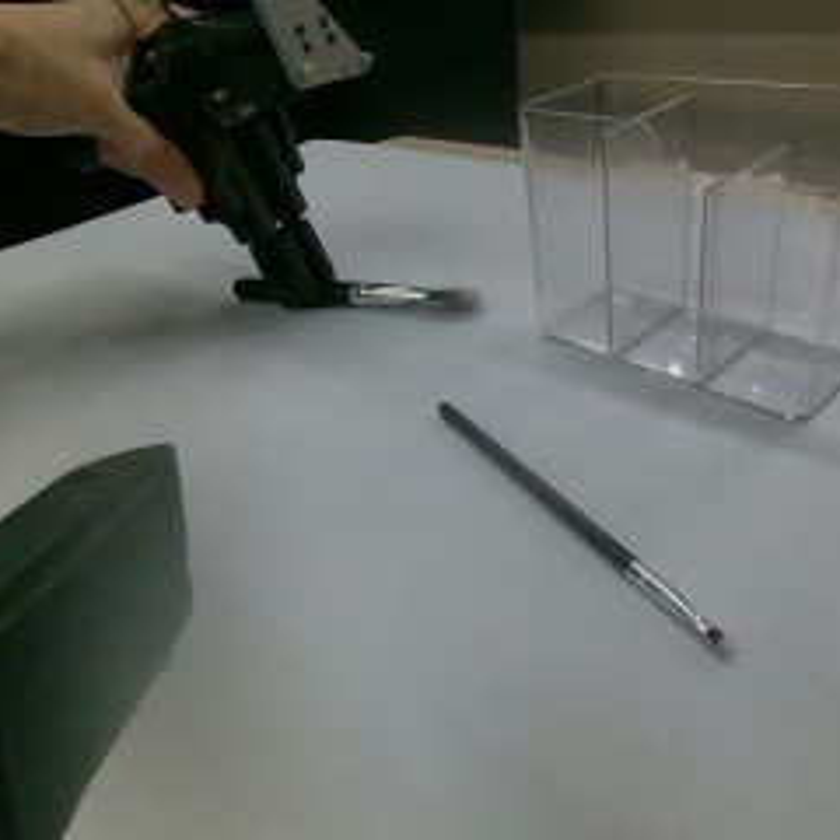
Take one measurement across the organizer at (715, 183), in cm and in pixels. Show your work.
True size ≈ 11.7 cm
Edge pixels: (696, 387), (716, 83)
Apparent size = √((716 - 696)² + (387 - 83)²) = 305 px
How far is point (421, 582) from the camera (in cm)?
22.9
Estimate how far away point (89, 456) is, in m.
0.306
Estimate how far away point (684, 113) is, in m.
0.298
